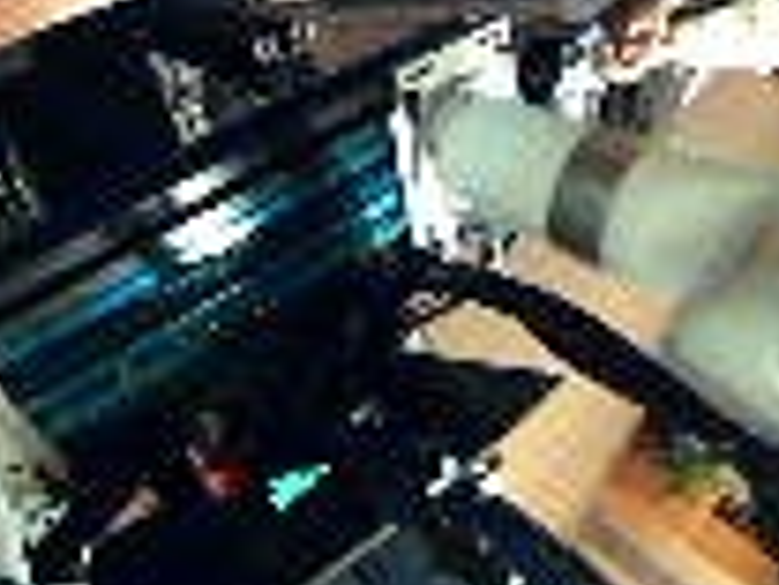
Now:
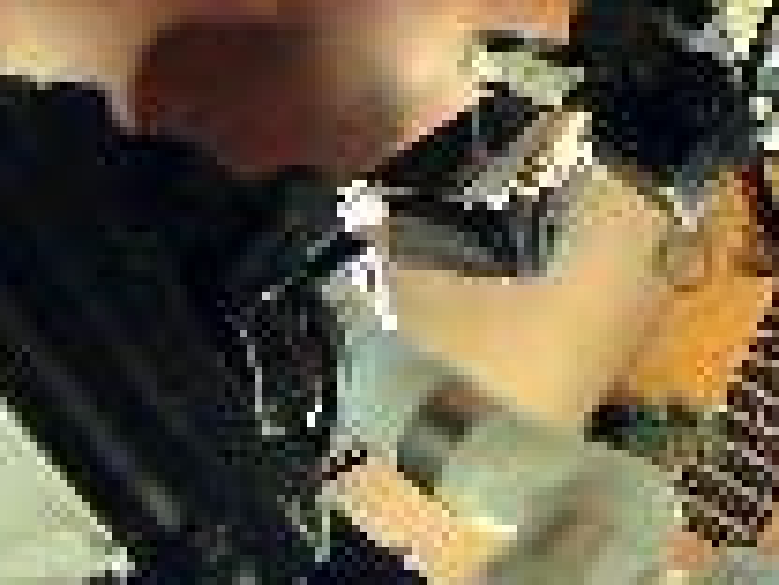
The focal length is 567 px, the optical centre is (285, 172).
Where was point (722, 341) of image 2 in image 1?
hidden
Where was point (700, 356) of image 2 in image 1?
hidden
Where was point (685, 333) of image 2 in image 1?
hidden
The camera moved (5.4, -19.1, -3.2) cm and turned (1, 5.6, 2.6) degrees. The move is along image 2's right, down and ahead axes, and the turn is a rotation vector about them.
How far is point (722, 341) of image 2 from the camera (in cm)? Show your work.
In image 1: hidden, so can't triangulate
Depth ~ 410.7 cm
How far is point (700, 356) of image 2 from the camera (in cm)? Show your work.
In image 1: hidden, so can't triangulate
Depth ~ 414.0 cm
